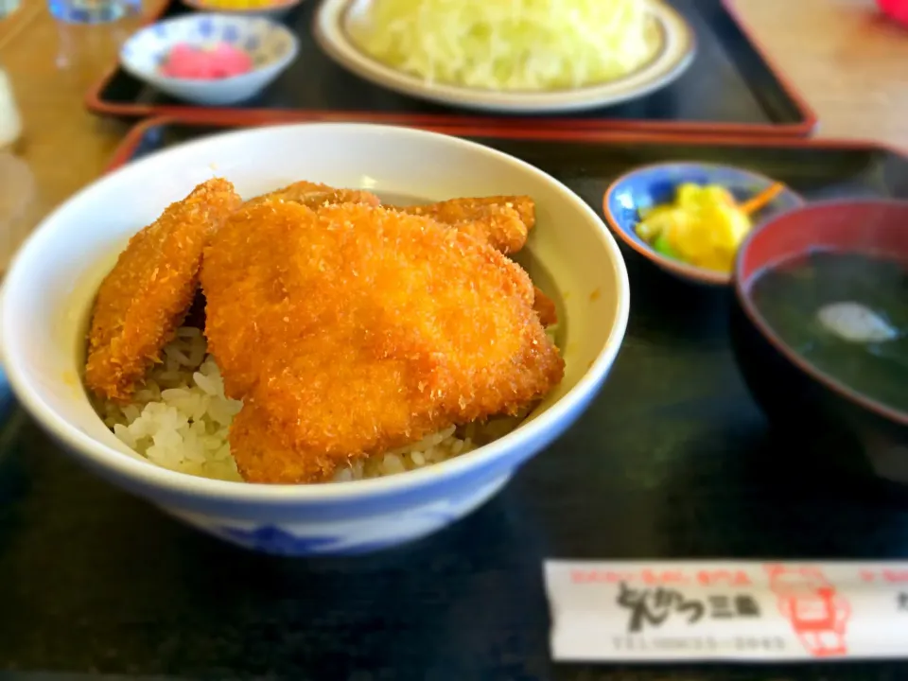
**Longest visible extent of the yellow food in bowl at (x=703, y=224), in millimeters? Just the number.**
58

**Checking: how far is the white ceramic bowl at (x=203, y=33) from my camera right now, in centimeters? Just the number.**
56.4

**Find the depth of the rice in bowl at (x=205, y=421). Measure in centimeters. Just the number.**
32.4

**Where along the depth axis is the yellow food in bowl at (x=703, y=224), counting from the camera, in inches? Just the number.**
16.5

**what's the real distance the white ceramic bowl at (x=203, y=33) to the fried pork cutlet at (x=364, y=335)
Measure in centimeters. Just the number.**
32.9

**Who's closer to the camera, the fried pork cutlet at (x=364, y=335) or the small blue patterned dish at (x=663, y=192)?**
fried pork cutlet

